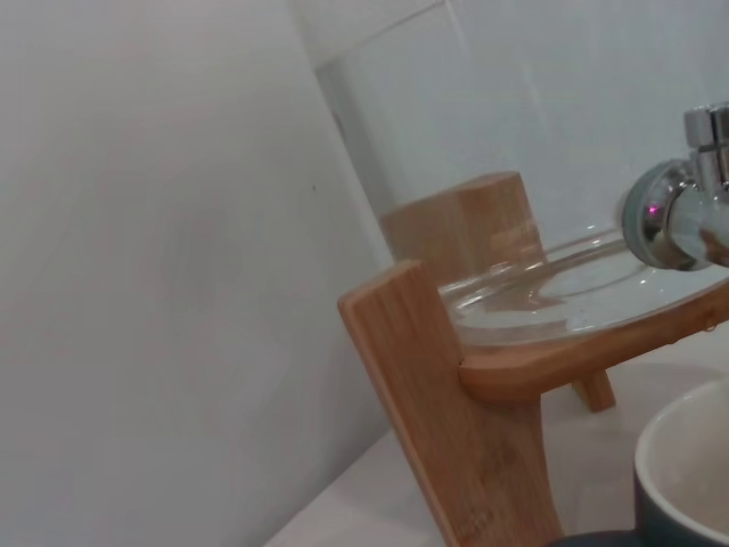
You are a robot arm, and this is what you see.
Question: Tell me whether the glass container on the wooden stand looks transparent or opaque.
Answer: The glass container is transparent.

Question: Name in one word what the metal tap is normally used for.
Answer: Dispensing

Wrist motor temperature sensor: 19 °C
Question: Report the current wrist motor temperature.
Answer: 19 °C

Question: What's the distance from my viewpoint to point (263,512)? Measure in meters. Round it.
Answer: 0.40m.

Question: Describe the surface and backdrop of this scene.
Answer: White surface against a plain white wall

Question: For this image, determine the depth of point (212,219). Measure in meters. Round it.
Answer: 0.40m.

